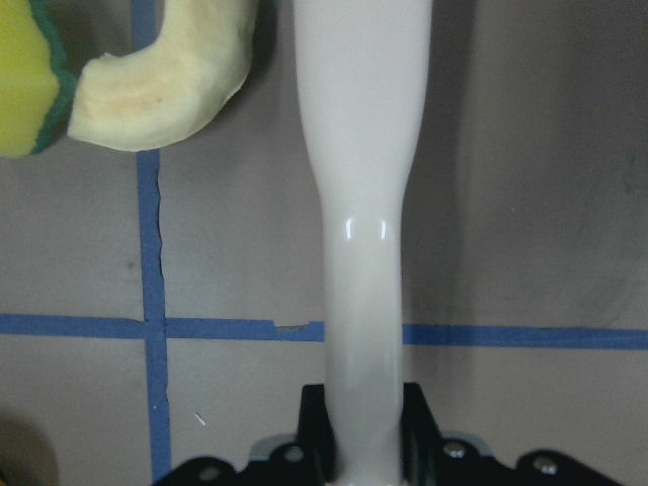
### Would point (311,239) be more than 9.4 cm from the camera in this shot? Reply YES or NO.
YES

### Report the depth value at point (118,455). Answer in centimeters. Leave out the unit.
23

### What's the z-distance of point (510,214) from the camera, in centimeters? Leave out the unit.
20

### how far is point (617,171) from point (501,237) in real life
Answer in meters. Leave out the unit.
0.06

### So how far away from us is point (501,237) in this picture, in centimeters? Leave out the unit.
21

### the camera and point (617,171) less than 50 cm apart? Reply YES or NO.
YES

